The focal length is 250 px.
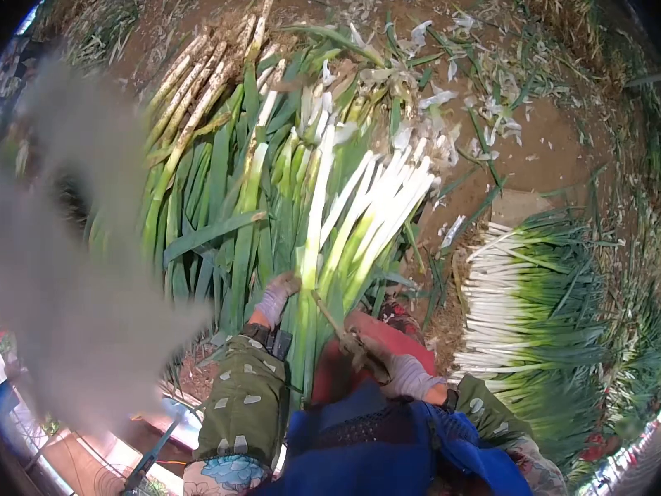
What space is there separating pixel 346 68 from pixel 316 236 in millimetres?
444

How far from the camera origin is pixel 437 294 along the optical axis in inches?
46.10

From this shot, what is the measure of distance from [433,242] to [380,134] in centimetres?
67.2

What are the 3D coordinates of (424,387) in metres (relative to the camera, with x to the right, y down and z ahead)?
(0.151, 0.225, 0.344)

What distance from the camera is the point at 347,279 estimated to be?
567 millimetres

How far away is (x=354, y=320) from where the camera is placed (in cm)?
64.5

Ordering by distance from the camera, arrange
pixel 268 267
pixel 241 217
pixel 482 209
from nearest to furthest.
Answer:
pixel 241 217
pixel 268 267
pixel 482 209

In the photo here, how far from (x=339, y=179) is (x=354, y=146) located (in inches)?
4.21

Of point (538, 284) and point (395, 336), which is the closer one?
point (395, 336)

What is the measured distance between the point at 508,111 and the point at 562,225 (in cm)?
73.8

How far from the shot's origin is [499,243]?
1.073 meters

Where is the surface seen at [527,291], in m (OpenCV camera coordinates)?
(0.971, 0.211, 0.965)

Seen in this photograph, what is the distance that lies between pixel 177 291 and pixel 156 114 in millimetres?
409

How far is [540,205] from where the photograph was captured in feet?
3.504

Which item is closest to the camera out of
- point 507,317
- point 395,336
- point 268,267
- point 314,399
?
point 314,399

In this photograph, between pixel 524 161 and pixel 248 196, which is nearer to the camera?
pixel 248 196

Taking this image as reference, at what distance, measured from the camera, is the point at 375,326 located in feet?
2.139

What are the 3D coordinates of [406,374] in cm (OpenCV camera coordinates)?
(12.7, 21.2, 37.3)

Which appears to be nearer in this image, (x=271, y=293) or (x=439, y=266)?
(x=271, y=293)

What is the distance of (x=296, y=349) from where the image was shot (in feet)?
1.571

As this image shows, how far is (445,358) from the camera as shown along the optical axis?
1004mm

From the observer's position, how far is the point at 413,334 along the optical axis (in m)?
0.727

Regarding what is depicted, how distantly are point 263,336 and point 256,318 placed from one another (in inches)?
1.46
